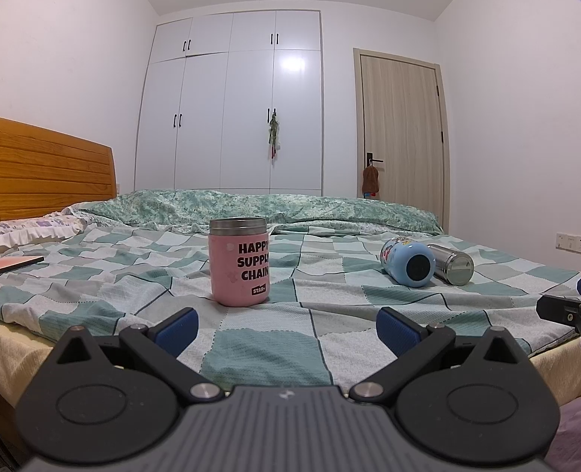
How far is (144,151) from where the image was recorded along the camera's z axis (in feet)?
7.441

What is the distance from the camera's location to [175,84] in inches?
86.36

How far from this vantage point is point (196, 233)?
40.36 inches

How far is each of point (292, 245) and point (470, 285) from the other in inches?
19.93

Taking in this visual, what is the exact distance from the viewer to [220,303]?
354 millimetres

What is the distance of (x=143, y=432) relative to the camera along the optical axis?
4.2 cm

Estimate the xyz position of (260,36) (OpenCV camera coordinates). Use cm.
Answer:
(-28.2, -188.1, 214.1)

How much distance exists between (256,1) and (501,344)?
3170 mm

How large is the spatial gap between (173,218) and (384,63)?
2.339 metres

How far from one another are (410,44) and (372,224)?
91.32 inches

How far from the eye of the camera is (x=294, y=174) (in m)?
2.300

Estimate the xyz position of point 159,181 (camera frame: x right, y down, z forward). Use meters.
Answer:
(-1.176, -0.496, 2.302)

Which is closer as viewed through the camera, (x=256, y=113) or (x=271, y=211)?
(x=271, y=211)

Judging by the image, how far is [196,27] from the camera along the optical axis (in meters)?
2.113

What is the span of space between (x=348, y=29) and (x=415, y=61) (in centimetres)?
73.2

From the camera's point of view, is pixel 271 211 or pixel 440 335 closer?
pixel 440 335

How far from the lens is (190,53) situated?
2153 mm

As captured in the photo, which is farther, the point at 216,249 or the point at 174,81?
the point at 174,81

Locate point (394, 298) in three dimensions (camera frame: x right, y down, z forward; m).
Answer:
(0.145, 0.087, 0.364)

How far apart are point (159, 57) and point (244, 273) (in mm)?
2861

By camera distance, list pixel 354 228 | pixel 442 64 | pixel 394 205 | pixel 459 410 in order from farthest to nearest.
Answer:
1. pixel 442 64
2. pixel 394 205
3. pixel 354 228
4. pixel 459 410

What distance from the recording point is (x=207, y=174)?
2.296 metres

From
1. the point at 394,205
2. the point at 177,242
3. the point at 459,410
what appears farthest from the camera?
the point at 394,205
